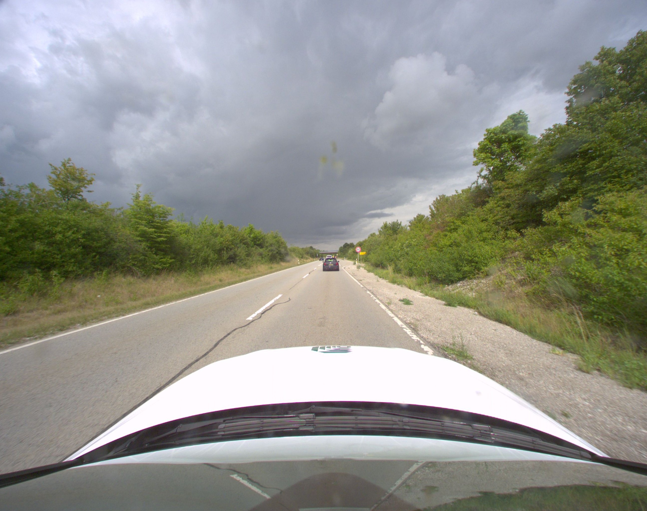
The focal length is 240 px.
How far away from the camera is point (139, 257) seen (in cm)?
1304

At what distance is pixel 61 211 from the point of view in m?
11.2

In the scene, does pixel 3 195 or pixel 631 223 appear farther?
pixel 3 195

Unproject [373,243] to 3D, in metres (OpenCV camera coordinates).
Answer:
(8.33, -1.96, 44.03)

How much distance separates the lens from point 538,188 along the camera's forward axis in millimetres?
9827

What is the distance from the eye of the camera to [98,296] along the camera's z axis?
9771 mm

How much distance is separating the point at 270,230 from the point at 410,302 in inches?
1725

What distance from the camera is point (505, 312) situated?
244 inches

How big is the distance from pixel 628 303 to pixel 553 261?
1.95 meters

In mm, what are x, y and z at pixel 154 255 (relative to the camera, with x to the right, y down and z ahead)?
(-10455, 104, 14615)

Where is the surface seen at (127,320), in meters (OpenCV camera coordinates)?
(-5.13, 1.68, 6.21)

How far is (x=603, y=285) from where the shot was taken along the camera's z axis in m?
4.86

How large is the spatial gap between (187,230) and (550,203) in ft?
81.1

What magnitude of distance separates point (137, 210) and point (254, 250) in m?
24.5

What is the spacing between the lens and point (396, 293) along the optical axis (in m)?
10.2

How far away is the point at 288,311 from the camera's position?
22.5 ft

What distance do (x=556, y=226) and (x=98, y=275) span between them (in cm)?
1816

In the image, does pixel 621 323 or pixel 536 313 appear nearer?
pixel 621 323

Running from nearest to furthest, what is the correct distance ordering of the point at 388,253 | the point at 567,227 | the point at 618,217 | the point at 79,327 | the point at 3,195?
the point at 79,327, the point at 618,217, the point at 567,227, the point at 3,195, the point at 388,253

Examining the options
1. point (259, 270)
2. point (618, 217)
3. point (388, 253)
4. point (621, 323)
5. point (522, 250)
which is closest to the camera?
point (621, 323)

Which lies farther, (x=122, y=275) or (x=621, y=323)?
(x=122, y=275)

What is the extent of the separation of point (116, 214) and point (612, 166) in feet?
77.3

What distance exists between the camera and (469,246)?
35.7 feet
